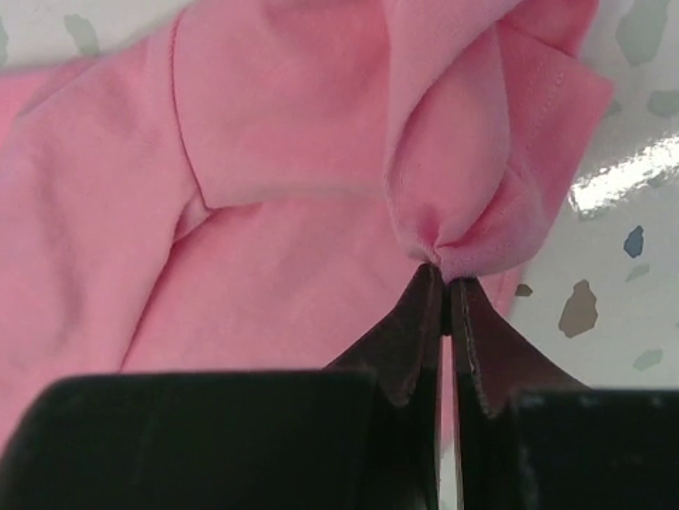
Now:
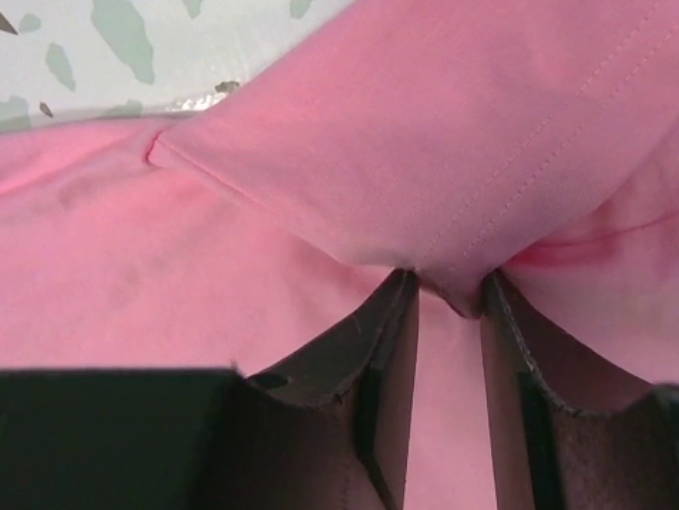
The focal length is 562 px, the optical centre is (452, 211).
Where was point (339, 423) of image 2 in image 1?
on the gripper
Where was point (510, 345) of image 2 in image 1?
on the gripper
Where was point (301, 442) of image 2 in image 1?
on the gripper
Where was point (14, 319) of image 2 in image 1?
out of view
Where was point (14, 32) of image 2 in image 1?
out of view
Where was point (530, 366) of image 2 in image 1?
on the gripper
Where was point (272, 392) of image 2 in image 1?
on the gripper
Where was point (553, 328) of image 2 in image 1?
on the gripper
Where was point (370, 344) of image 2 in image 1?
on the gripper
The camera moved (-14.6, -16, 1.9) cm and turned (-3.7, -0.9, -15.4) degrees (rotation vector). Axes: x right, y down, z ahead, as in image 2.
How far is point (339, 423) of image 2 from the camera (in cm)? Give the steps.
Match in image 1: it moves with the camera, so can't triangulate
Depth ≈ 5.6 cm
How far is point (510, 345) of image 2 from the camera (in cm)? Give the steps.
Match in image 1: it moves with the camera, so can't triangulate
Depth ≈ 9.1 cm
